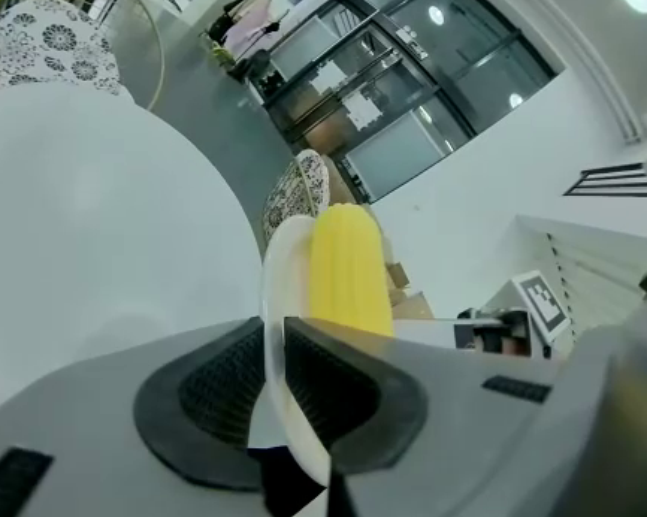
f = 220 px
[request] What's the as-the-crow-flies distance from pixel [305, 42] to pixel [381, 78]?
[A] 3.60 m [B] 2.37 m [C] 1.56 m [D] 5.47 m
[reply] [C] 1.56 m
[request] What's the as-the-crow-flies distance from pixel [369, 26] to pixel [365, 106]?
[A] 0.80 m [B] 1.56 m [C] 6.00 m [D] 3.06 m
[reply] [B] 1.56 m
[request] What's the as-the-crow-flies distance from pixel [332, 93] to pixel [410, 224]?
[A] 5.14 m [B] 2.41 m
[reply] [B] 2.41 m
[request] Pixel [369, 26] closer than 2 m to the lens?
[A] No [B] Yes
[reply] [A] No
[request] distance from camera to pixel [305, 42]?
[A] 7.87 m [B] 2.89 m [C] 4.77 m
[reply] [B] 2.89 m
[request] please estimate depth for pixel [365, 106]
[A] 0.29 m [B] 0.64 m [C] 3.10 m [D] 1.41 m
[reply] [C] 3.10 m
[request] distance from camera to pixel [218, 62]?
[A] 0.54 m [B] 2.52 m [C] 1.16 m
[reply] [B] 2.52 m
